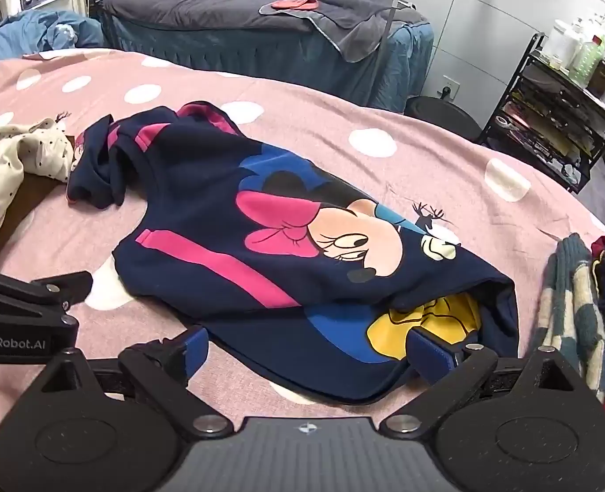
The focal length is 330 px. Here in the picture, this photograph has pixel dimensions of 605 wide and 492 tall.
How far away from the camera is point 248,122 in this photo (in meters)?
0.389

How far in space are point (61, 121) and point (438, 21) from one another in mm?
1302

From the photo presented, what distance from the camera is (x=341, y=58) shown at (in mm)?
759

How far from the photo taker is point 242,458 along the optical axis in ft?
0.158

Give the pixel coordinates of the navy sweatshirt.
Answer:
[228,207]

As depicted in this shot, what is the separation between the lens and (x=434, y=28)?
103.1 cm

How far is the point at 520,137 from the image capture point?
0.698 m

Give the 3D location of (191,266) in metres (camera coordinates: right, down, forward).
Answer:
(-0.081, 0.015, 0.232)

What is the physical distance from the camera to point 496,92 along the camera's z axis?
3.407ft

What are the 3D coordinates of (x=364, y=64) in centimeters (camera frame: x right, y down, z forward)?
(15.9, -48.1, 76.9)

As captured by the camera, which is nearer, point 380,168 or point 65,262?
point 65,262

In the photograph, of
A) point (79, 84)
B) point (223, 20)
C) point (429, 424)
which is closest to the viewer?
point (429, 424)

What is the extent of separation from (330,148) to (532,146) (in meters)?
0.677

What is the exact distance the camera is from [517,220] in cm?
28.1

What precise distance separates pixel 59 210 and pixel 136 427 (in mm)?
319

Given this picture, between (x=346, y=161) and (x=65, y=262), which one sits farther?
(x=346, y=161)

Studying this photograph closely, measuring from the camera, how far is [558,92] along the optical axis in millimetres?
589

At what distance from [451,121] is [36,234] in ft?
3.771
